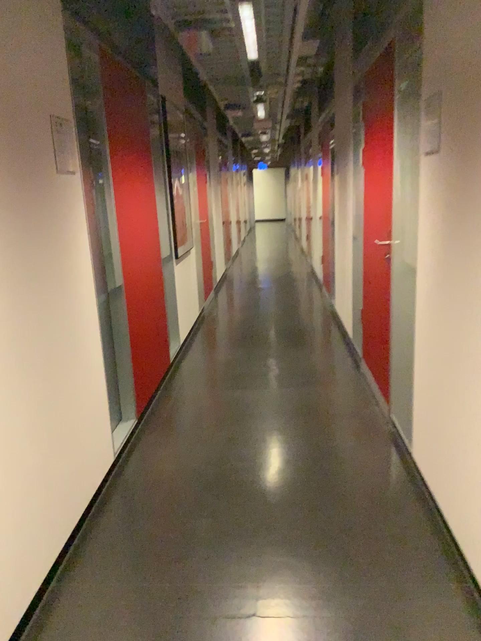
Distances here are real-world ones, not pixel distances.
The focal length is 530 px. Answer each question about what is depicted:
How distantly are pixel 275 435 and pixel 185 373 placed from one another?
51.8 inches

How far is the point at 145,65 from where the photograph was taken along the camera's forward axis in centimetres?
354

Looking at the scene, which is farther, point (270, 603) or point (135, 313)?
point (135, 313)

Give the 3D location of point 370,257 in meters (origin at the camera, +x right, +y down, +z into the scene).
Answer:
(0.87, -0.37, 3.53)

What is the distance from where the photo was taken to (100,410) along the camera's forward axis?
2559 millimetres

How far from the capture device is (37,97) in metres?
1.96

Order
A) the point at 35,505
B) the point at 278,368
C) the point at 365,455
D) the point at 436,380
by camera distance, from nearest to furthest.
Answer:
the point at 35,505 < the point at 436,380 < the point at 365,455 < the point at 278,368

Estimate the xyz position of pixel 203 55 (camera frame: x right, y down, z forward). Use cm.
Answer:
(-25, -180, 370)

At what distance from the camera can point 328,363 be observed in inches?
168

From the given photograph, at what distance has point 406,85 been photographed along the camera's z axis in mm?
2385

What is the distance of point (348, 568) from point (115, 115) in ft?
8.78

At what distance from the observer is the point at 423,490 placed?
2389 mm

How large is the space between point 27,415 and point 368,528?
4.63 feet

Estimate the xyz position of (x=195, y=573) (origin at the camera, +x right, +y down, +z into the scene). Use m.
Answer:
(-0.16, 0.97, 1.99)

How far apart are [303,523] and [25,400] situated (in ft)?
4.07

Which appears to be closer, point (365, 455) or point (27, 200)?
point (27, 200)

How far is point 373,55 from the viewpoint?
3.02m

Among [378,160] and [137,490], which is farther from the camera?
[378,160]

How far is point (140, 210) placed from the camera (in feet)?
11.3

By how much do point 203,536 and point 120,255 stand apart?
1.67 m

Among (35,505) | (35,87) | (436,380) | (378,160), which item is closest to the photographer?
(35,505)

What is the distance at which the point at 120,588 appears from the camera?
6.34 feet

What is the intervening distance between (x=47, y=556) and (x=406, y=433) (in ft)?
5.70
